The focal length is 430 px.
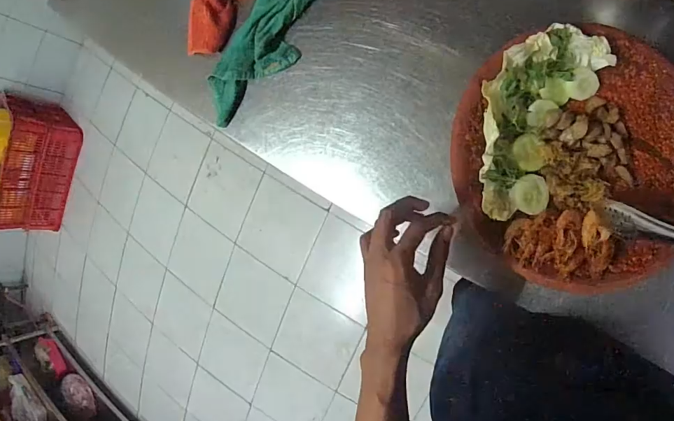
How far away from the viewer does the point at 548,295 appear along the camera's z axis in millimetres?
488

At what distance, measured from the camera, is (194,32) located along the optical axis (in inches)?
26.10

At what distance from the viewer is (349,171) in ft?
1.92

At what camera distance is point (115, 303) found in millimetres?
1913

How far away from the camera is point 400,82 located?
557 millimetres

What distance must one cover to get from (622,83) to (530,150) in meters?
0.15

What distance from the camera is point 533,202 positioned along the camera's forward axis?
462 millimetres

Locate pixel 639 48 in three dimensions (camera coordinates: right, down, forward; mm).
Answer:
(360, -207, 408)

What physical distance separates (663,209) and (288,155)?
1.681 feet

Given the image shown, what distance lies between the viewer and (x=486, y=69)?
462 millimetres

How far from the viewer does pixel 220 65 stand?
65.1 centimetres

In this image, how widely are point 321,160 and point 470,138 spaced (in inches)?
8.44

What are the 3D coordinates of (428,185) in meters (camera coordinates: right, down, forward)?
(0.118, -0.032, 0.544)

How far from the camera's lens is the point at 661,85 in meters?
0.40

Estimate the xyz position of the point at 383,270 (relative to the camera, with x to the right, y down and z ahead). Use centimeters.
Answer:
(4.3, 5.6, 40.6)
